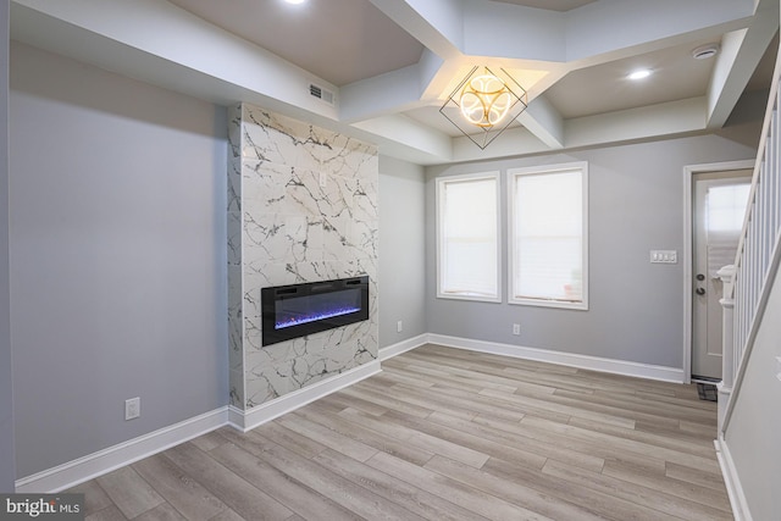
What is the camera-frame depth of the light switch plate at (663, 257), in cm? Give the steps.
Edges: (650, 256), (677, 257)
True size across the line of sight ≈ 28.2 cm
Size in pixels = √((677 − 650)² + (257 − 256)²) = 27 px
Focal length ≈ 390 px
Distance from the camera = focal length × true size ÷ size in pixels = 390 × 28.2 ÷ 27 = 407.3 cm
